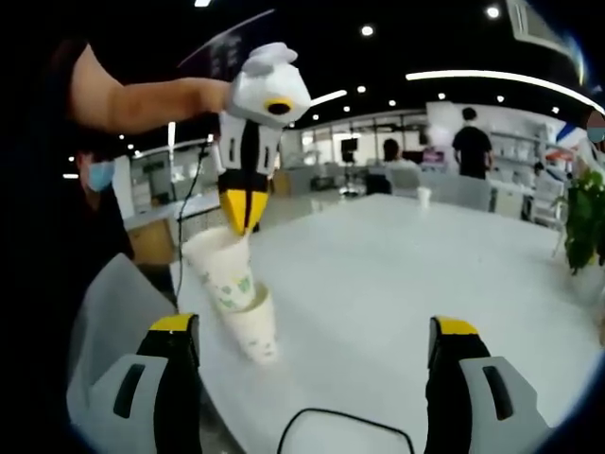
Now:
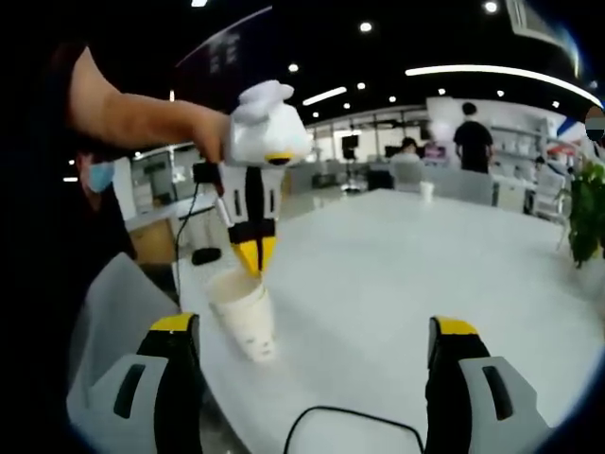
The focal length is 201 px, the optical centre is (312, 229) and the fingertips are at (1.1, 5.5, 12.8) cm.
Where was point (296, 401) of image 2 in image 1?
[294, 403]
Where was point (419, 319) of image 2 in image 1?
[416, 322]
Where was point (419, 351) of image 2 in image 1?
[418, 354]
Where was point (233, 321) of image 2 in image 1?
[234, 320]
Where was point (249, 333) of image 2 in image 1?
[251, 334]
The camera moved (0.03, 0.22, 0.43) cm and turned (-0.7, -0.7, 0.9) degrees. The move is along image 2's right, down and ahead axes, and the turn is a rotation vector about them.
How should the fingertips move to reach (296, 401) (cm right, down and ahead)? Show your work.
Same point in image 1: (294, 403)
Lens distortion: too large to triangulate
Depth: about 16.6 cm
Right of the camera: about -1.8 cm
Down from the camera: about 19.5 cm
Offset = (right, down, depth) - fingertips = (-1.8, 19.5, 16.6) - (1.1, 5.5, 12.8) = (-2.9, 14.0, 3.8) cm
If I closed now, would that point be between the fingertips? no
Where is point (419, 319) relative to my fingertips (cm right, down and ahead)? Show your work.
Same point in image 1: (416, 322)
Lens distortion: too large to triangulate
Depth: about 25.9 cm
Right of the camera: about 16.6 cm
Down from the camera: about 13.9 cm
Offset = (right, down, depth) - fingertips = (16.6, 13.9, 25.9) - (1.1, 5.5, 12.8) = (15.5, 8.4, 13.1) cm
If I closed now, would that point be between the fingertips? no
